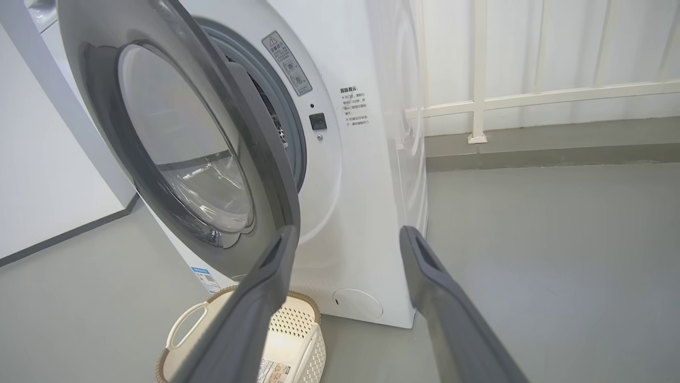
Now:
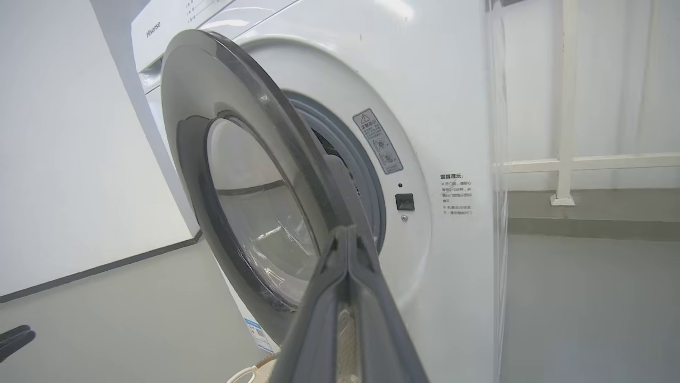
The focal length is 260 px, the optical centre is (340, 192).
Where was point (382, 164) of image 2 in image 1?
[294, 86]
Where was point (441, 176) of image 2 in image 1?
[340, 90]
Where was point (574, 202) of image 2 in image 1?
[486, 139]
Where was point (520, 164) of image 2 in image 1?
[443, 107]
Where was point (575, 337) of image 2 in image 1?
[479, 243]
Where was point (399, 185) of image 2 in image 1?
[311, 105]
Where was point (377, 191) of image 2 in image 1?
[294, 115]
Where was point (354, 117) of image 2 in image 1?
[262, 40]
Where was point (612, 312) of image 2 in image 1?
[509, 222]
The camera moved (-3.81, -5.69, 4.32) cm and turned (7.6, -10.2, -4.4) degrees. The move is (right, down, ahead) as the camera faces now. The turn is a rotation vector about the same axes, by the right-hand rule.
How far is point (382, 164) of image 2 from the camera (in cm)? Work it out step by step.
Same point in image 1: (294, 86)
Lens distortion: small
With the camera's turn undone = (294, 86) rotated by (-7.6, 10.2, 4.4) degrees = (348, 124)
Shift in y = 124 - 164 = -40 px
Pixels from centre = 124 - 192 = -68 px
Depth = (focal length * move down - pixels from centre * move ahead) / shift = (260 * (-5.69) - (-68) * 4.32) / (-40) = (-1479.4 - (-293.76)) / (-40) = -1185.64 / (-40) = 29.6 cm
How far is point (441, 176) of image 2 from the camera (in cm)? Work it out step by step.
Same point in image 1: (340, 90)
Lens distortion: small
With the camera's turn undone = (340, 90) rotated by (-7.6, 10.2, 4.4) degrees = (392, 129)
Shift in x = 392 - 441 = -49 px
Pixels from centre = 392 - 340 = 52 px
Depth = (focal length * move right - pixels from centre * move ahead) / shift = (260 * (-3.81) - 52 * 4.32) / (-49) = (-990.6 - 224.64) / (-49) = -1215.24 / (-49) = 24.8 cm
